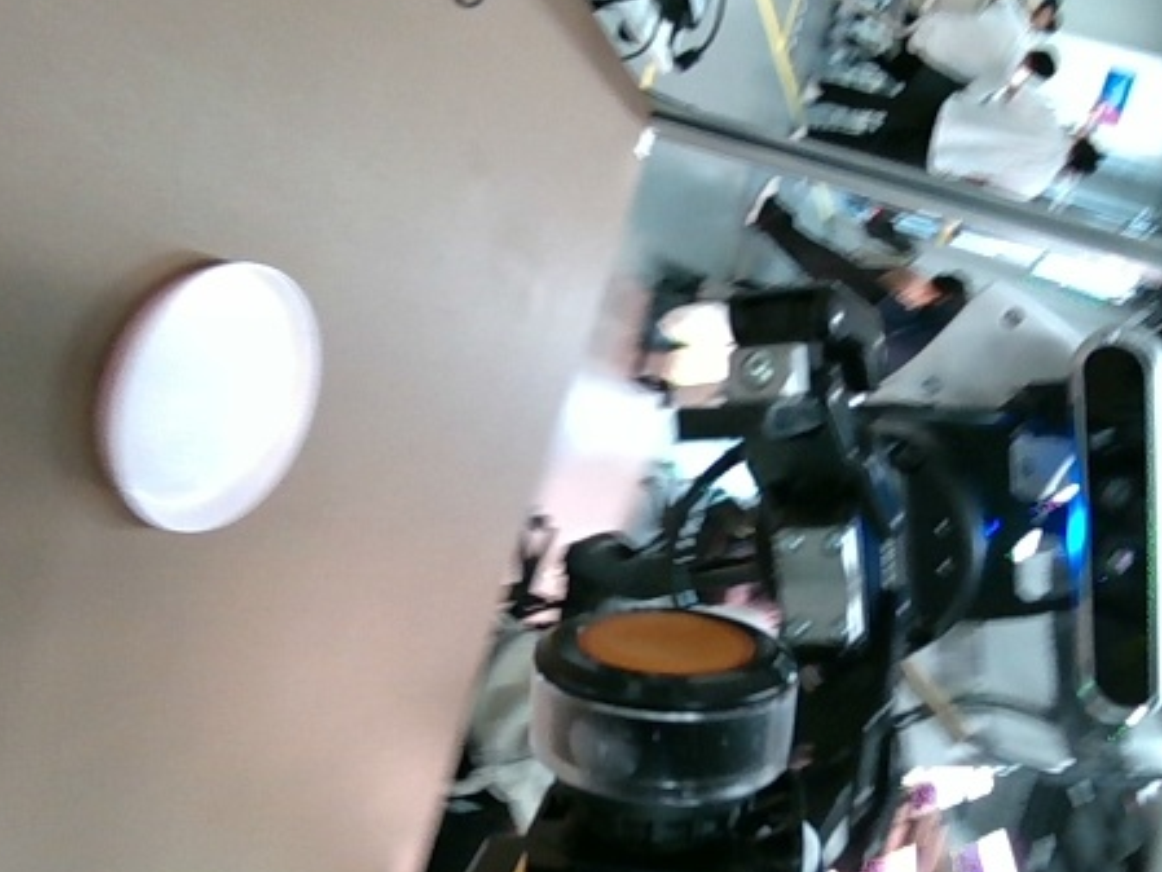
Q: Looking at the orange switch seen at (661,741), how wide is it, in cm? Digits only.
A: 3.3
